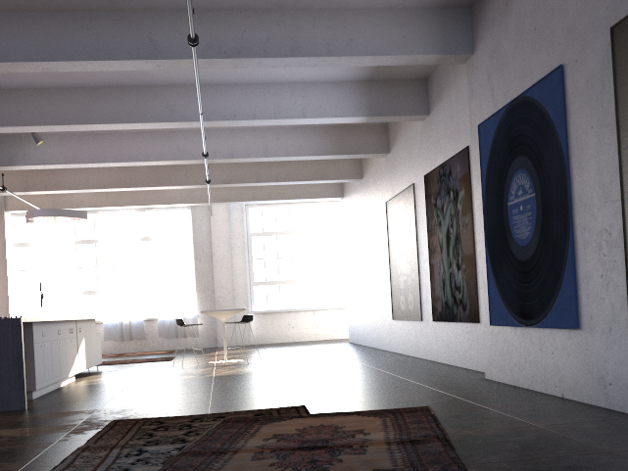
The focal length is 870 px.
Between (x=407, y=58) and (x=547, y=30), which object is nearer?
(x=547, y=30)

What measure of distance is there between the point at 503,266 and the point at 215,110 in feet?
16.5

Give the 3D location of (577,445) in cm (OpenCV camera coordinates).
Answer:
(151, 120, 485)

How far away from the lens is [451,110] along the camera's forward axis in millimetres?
11073

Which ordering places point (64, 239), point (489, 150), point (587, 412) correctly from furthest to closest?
point (64, 239) → point (489, 150) → point (587, 412)

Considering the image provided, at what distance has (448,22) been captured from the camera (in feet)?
30.5

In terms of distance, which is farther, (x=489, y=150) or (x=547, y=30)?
(x=489, y=150)

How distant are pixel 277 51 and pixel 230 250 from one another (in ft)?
46.6

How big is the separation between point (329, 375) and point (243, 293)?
480 inches

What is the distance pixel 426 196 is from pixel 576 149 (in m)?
5.81

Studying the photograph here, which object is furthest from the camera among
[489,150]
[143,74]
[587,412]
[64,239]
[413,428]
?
[64,239]

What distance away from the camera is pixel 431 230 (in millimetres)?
12309

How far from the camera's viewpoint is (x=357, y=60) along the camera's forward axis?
9.32m

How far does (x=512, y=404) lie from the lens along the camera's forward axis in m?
6.86

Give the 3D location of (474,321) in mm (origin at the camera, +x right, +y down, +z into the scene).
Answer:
(1940, 1039, 10363)

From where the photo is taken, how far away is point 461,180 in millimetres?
10684

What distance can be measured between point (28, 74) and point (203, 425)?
20.2 feet

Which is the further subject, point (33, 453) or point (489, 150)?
point (489, 150)

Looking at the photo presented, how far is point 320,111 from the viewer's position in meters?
12.0

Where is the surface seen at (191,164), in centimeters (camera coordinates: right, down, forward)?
(-244, -140, 1759)

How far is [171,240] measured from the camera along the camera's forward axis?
22997 mm

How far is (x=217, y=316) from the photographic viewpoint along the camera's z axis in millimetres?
15593

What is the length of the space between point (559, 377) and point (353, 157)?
28.1ft
